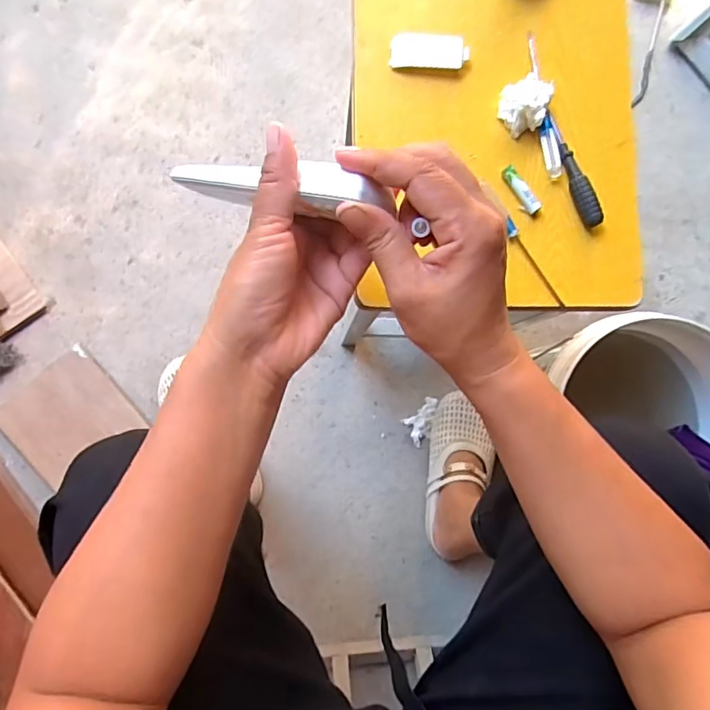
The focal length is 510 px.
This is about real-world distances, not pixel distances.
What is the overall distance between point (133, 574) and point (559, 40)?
0.499 m

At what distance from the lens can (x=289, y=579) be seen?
2.675 ft

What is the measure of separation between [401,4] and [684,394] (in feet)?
1.980

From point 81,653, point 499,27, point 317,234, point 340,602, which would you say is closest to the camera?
point 81,653

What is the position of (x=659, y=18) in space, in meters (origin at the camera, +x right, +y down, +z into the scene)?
(0.532, -0.589, 0.895)

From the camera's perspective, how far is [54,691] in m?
0.259

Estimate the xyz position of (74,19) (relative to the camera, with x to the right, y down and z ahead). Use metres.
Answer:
(-0.462, -0.553, 0.842)

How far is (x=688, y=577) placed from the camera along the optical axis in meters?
0.290

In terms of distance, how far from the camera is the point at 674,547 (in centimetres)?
29.6

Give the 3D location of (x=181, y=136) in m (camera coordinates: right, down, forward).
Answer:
(-0.283, -0.356, 0.833)

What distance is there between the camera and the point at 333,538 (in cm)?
80.4

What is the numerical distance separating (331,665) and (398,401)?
402 millimetres

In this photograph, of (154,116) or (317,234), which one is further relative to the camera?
(154,116)

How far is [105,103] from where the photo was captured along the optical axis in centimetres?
83.7

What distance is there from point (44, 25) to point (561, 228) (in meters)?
0.905

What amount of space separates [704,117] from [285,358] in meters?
0.969

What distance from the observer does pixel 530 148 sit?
0.419 meters

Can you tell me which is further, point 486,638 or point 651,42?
point 651,42

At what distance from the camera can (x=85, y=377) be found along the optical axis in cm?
79.3

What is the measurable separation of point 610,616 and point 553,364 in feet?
1.142

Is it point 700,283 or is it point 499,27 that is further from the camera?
point 700,283

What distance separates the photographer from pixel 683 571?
0.291m

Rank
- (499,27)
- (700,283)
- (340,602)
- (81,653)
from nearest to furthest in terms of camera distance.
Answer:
(81,653) < (499,27) < (340,602) < (700,283)
